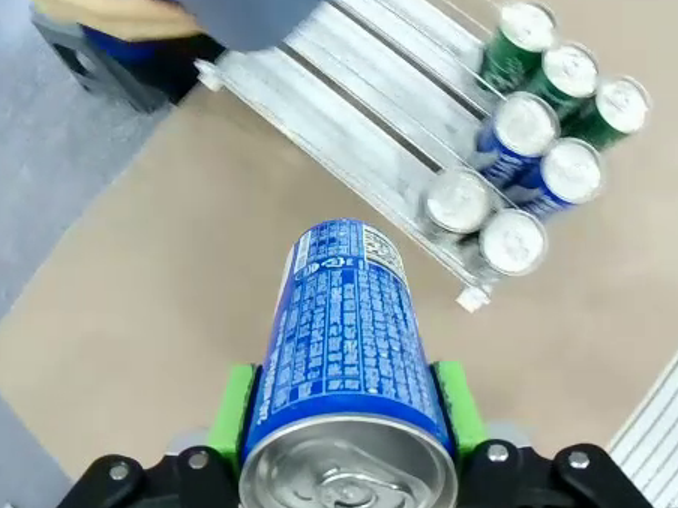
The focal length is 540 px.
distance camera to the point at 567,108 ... 41.6 centimeters
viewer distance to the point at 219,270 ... 54.3 centimeters
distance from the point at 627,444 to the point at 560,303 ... 28.4 centimeters
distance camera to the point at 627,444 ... 62.7 centimeters
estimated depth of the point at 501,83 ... 47.6 centimeters
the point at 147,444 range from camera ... 53.2 centimeters
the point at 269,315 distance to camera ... 53.7 centimeters
